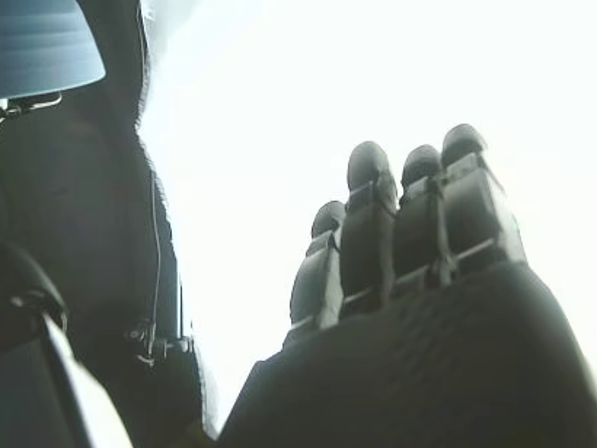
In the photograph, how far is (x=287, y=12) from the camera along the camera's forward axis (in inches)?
13.24

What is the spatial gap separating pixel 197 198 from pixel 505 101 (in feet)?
1.148

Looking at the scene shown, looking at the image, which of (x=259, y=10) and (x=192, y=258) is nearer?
(x=259, y=10)

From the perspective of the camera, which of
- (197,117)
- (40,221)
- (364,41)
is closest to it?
(364,41)

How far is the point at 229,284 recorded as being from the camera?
0.554 meters

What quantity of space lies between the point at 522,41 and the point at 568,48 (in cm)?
2.5

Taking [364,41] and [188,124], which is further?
[188,124]

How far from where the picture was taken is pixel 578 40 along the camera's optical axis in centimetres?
21.9

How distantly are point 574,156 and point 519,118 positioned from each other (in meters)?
0.037

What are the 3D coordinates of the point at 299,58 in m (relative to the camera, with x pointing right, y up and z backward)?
(0.001, 0.130, -0.350)

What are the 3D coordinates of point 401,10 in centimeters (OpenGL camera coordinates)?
(6.5, 13.6, -27.9)

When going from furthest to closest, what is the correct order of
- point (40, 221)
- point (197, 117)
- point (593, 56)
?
point (40, 221)
point (197, 117)
point (593, 56)

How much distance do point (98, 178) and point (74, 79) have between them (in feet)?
1.603

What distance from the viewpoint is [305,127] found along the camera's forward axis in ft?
1.248

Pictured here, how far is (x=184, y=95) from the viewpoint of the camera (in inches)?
17.88

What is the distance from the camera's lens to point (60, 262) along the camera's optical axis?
652 mm

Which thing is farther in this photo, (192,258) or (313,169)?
(192,258)

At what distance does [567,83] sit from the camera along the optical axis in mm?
233

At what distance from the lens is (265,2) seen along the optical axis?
1.130 feet

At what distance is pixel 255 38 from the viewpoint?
369 millimetres

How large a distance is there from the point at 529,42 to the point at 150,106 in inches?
15.07

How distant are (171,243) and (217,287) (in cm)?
8.5

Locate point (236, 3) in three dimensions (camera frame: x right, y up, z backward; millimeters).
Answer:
(-51, 182, -364)
